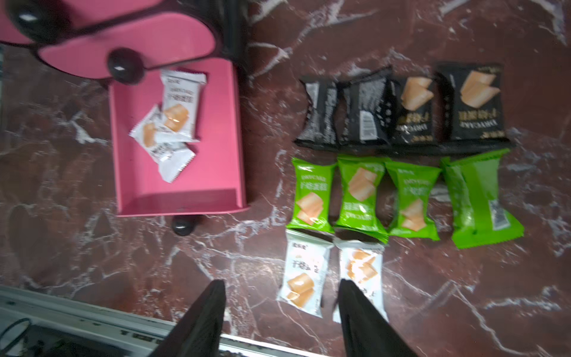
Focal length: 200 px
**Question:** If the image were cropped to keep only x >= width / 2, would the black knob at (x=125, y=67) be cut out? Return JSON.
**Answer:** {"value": "yes"}

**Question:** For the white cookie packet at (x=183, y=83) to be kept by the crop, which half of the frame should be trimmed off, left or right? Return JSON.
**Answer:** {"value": "right"}

